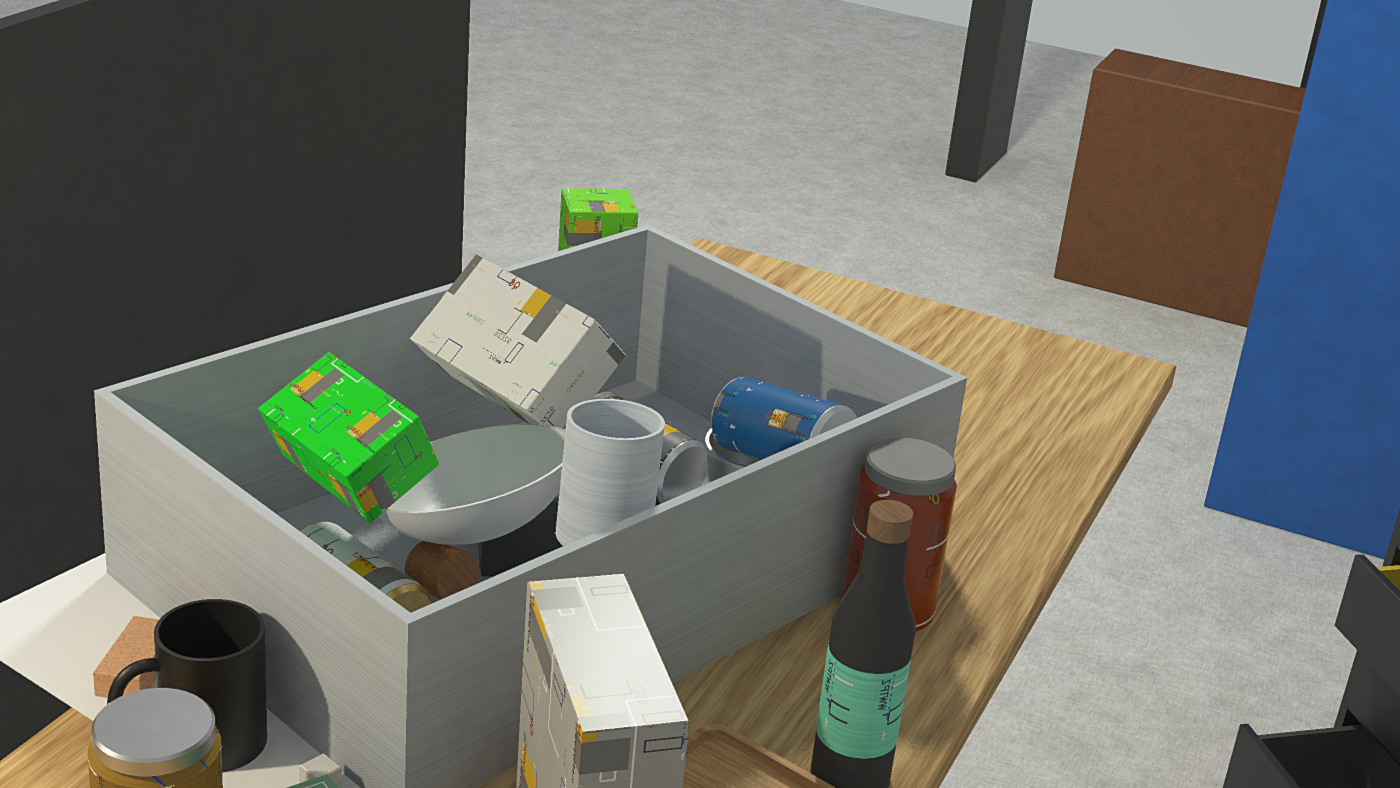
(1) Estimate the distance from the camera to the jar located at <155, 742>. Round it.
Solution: approx. 4 ft
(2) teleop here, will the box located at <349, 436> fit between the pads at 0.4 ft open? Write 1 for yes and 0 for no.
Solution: 1
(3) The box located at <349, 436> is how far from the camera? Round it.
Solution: approx. 5 ft
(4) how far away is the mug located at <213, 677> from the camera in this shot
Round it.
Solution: approx. 4 ft
